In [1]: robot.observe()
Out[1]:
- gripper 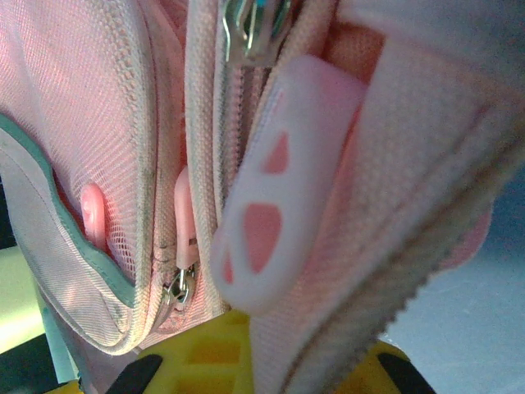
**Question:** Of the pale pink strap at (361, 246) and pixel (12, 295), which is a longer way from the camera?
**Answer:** pixel (12, 295)

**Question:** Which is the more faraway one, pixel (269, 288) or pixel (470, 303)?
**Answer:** pixel (470, 303)

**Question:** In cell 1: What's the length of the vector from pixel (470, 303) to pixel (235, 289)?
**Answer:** about 8.4cm

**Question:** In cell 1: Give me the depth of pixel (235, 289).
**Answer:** about 6.1cm

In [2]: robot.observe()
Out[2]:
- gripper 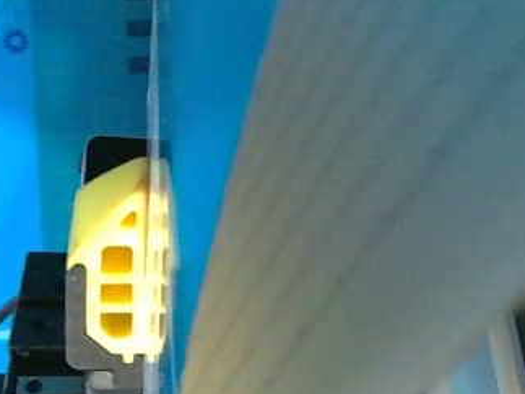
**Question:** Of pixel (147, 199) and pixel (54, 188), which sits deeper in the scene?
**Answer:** pixel (54, 188)

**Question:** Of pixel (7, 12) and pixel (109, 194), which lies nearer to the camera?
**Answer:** pixel (109, 194)

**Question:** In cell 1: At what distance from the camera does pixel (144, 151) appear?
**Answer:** about 9.6cm

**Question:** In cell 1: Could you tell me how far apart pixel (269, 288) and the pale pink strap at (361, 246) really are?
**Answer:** about 1.8cm

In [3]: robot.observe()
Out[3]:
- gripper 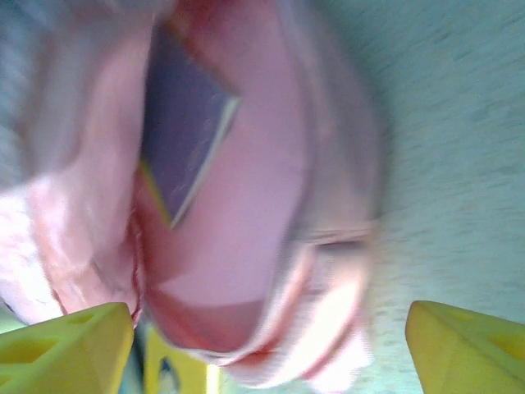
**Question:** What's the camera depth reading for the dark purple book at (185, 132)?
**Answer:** about 22.5cm

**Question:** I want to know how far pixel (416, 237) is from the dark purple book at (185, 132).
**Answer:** about 16.6cm

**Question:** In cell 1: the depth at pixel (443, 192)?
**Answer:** about 4.8cm

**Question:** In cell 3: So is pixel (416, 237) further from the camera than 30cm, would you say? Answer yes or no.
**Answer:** no

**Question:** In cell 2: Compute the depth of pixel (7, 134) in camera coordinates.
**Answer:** about 71.4cm

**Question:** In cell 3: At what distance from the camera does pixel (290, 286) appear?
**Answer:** about 18.0cm

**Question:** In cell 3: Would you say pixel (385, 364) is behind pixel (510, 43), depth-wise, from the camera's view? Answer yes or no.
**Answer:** yes

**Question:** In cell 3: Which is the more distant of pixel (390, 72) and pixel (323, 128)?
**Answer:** pixel (390, 72)

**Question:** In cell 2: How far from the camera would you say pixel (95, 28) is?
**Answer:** about 73.1cm

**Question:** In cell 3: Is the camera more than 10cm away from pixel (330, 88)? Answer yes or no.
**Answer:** yes

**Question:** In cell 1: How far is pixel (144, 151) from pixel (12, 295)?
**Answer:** about 47.6cm

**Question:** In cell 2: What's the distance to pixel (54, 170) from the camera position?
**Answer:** about 71.6cm

